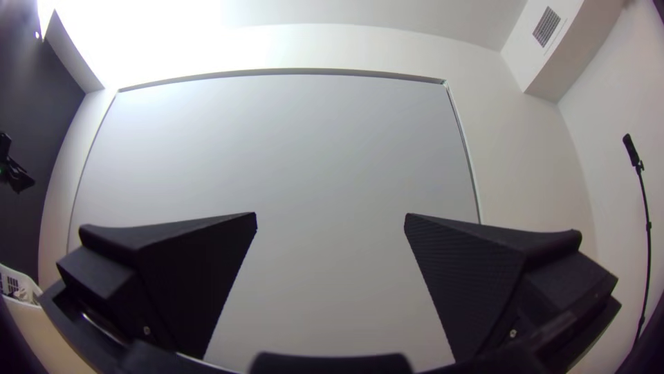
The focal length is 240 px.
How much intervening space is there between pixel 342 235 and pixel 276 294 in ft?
0.886

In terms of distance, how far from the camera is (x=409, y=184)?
0.780 m

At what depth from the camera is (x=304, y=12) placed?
43.94 inches

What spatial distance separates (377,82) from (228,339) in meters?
1.133

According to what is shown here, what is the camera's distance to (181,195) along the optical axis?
72.9 cm

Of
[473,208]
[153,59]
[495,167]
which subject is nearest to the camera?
[473,208]

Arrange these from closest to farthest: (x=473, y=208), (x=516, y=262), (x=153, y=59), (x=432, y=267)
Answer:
(x=516, y=262)
(x=432, y=267)
(x=473, y=208)
(x=153, y=59)

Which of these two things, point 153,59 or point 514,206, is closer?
point 514,206

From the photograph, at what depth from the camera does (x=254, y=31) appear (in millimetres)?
1150

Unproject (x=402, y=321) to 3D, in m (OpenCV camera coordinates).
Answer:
(0.213, 0.490, 0.575)

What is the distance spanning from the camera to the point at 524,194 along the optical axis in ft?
2.596

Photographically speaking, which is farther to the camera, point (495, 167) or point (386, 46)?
point (386, 46)

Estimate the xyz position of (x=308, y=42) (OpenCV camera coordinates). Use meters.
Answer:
(-0.123, -0.587, 1.096)

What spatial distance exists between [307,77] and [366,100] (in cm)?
27.8

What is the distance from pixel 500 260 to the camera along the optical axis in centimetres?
4.5

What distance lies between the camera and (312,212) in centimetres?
72.7

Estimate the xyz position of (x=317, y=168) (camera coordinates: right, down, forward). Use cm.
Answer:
(-4.9, 3.2, 79.5)

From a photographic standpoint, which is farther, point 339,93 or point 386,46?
point 386,46

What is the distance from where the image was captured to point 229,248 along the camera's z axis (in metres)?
0.078

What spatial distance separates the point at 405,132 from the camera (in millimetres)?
875

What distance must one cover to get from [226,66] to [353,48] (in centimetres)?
63.1

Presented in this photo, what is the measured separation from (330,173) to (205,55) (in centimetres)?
93.9

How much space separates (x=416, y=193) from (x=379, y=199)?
5.35 inches
